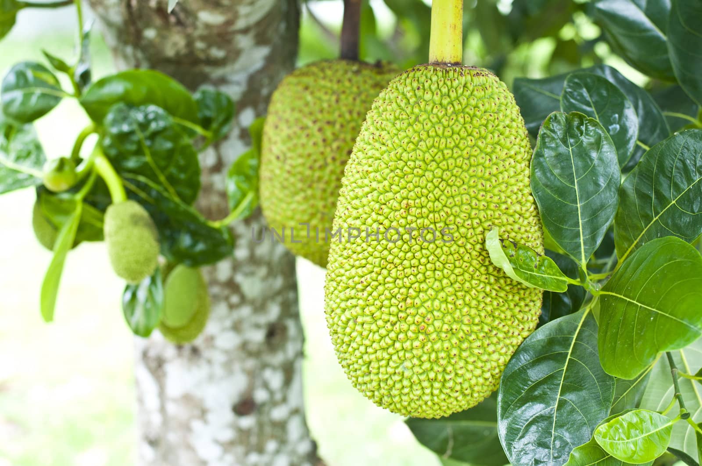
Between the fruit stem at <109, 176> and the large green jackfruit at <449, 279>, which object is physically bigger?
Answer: the large green jackfruit
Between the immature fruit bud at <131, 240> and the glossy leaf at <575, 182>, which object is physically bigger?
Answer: the glossy leaf
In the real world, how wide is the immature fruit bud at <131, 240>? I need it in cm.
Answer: roughly 5.8 centimeters
